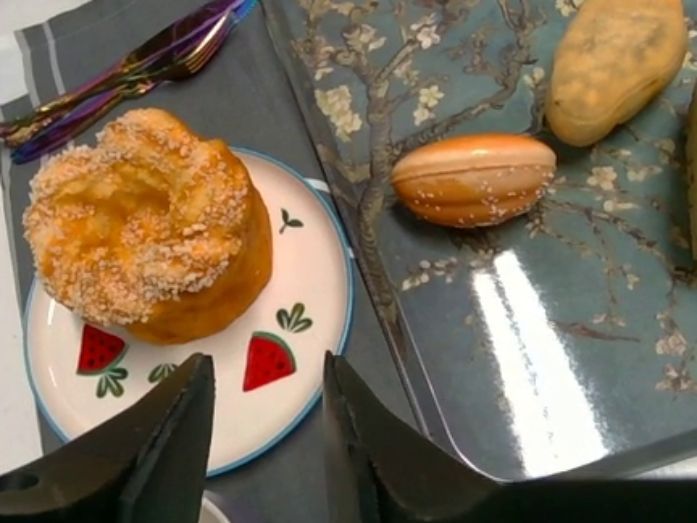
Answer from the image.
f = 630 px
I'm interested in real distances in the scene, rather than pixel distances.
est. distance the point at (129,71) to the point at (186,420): 0.41 m
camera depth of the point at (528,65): 0.40 m
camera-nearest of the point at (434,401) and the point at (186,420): the point at (186,420)
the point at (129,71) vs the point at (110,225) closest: the point at (110,225)
